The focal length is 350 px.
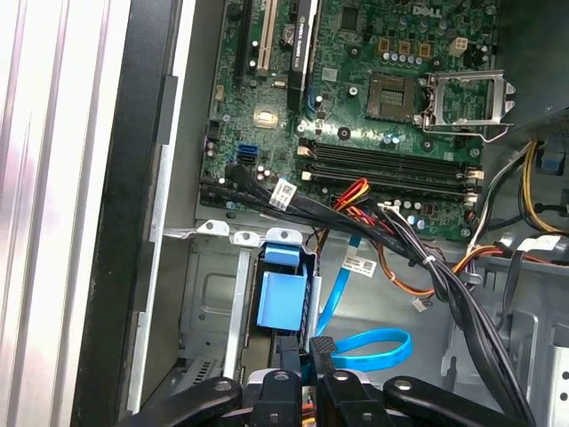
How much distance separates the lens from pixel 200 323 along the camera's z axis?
12.65 inches

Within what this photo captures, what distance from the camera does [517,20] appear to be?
11.79 inches

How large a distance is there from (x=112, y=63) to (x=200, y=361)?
289 mm

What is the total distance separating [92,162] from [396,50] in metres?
0.299

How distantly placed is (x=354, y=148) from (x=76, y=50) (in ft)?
0.910

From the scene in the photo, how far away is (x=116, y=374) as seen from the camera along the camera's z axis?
152 mm

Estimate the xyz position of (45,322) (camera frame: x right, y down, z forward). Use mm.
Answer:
(-222, 98, 327)

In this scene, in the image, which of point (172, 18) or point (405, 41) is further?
point (405, 41)

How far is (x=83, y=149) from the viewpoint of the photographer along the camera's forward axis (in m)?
0.331

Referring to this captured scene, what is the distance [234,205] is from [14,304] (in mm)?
229

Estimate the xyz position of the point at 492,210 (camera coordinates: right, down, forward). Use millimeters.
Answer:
(194, -6, 322)

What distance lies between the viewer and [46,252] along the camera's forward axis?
1.076 ft

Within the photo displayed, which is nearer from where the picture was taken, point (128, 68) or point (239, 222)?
point (128, 68)

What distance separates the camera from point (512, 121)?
28.8 centimetres

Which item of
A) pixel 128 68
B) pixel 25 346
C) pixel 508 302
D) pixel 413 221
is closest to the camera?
pixel 128 68

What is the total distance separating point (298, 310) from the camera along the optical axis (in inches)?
6.71

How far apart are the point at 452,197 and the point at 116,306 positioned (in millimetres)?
272

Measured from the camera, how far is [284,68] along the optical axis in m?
0.315

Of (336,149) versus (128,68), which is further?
(336,149)

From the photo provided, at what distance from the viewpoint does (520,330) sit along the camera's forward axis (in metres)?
0.270

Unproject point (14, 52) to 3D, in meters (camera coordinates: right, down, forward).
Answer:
(-0.253, -0.157, 0.331)

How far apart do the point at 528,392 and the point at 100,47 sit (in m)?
0.444

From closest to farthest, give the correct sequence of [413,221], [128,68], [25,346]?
[128,68] → [413,221] → [25,346]
